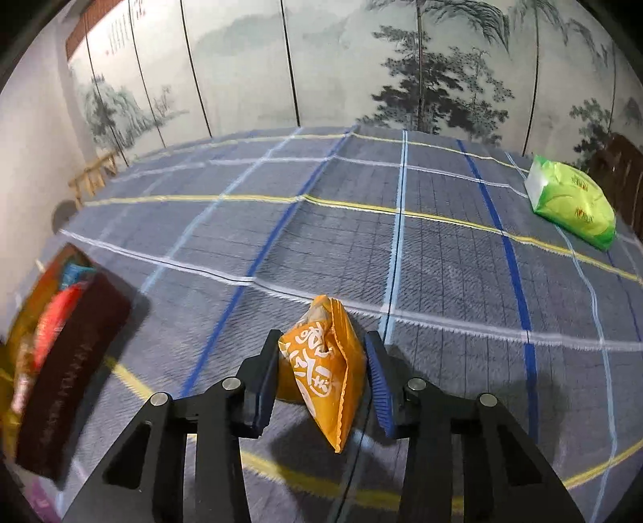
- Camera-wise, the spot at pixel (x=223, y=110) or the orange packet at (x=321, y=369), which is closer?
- The orange packet at (x=321, y=369) is closer to the camera.
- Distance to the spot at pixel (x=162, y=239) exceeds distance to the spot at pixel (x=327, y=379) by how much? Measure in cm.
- The spot at pixel (x=162, y=239) is farther by 14.9 centimetres.
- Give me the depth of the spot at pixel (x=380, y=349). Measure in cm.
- I'd estimate 10.0 centimetres.
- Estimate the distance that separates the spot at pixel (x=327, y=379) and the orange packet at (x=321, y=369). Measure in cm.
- It's about 0.4 centimetres.
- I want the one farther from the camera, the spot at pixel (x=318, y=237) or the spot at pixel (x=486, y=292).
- My answer is the spot at pixel (x=318, y=237).
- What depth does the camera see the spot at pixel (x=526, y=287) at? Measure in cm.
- I'd say 14.9 centimetres.
